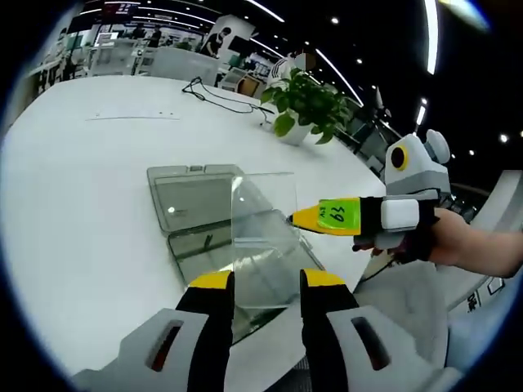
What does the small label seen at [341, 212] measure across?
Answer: I'd put it at 0.8 inches.
